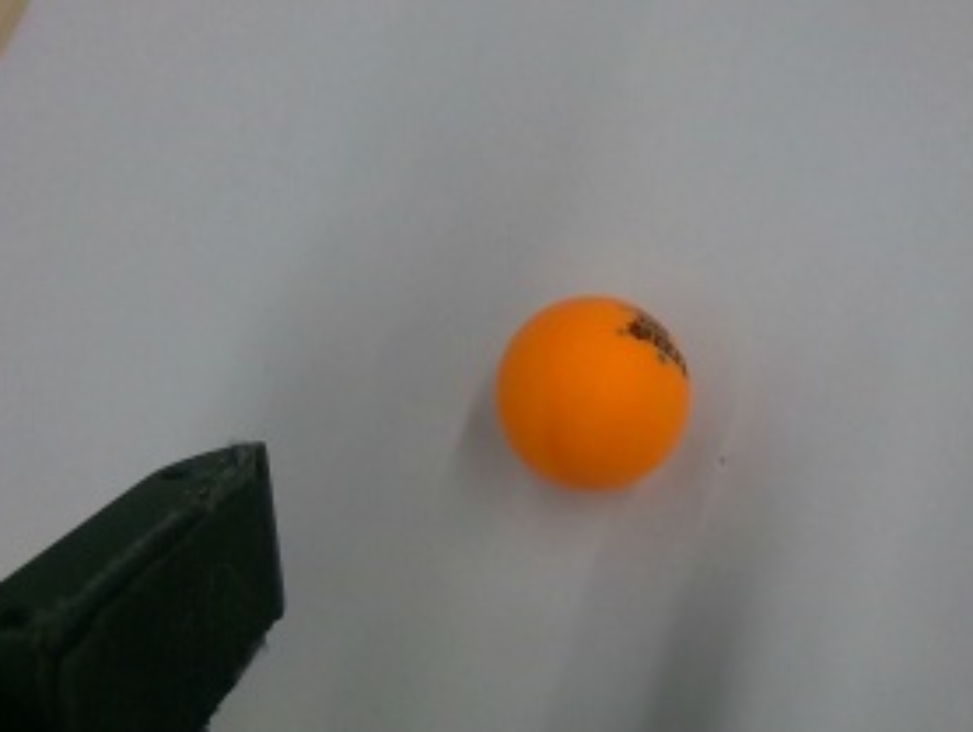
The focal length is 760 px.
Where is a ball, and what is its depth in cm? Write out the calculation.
Position in the image: (593, 390)
Edge pixels: (593, 295), (593, 488)
Span in pixels = 488 - 295 = 193 px
Real span ~ 3.9 cm
Distance = focal length * real span / span in pixels = 760 * 3.9 / 193 = 15.4 cm
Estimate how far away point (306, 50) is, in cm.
23.0
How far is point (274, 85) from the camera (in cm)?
22.9
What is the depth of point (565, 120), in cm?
20.9
